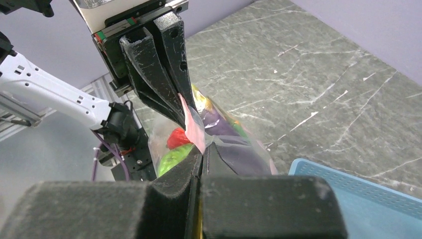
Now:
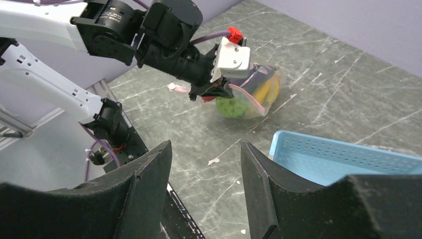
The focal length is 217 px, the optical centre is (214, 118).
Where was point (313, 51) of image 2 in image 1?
[341, 63]
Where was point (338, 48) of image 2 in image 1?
[368, 63]
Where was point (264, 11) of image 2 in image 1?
[291, 10]
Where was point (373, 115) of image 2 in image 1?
[398, 146]
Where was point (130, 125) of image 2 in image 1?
[140, 126]
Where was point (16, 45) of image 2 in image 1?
moved
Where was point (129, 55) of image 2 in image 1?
moved
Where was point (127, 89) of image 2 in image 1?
hidden
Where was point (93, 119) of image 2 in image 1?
[101, 126]
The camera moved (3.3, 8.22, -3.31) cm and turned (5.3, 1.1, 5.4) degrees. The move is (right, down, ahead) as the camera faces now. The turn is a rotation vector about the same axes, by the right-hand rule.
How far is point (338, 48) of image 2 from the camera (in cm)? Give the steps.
Match in image 1: (368, 63)
Lens distortion: small
Without the rotation = (368, 63) rotated by (-5.3, -1.1, -5.4) degrees = (354, 71)
Disparity in y = 71 - 48 = 23 px
Pixels from centre = 71 - 118 = -47 px
Depth = (focal length * move down - pixels from centre * move ahead) / disparity = (217 * 8.22 - (-47) * (-3.31)) / 23 = (1783.74 - 155.57) / 23 = 1628.17 / 23 = 70.8 cm
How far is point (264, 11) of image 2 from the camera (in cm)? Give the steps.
Match in image 1: (291, 10)
Lens distortion: small
Without the rotation = (291, 10) rotated by (-5.3, -1.1, -5.4) degrees = (274, 28)
Disparity in y = 28 - 11 = 17 px
Pixels from centre = 28 - 118 = -90 px
Depth = (focal length * move down - pixels from centre * move ahead) / disparity = (217 * 8.22 - (-90) * (-3.31)) / 17 = (1783.74 - 297.9) / 17 = 1485.84 / 17 = 87.4 cm
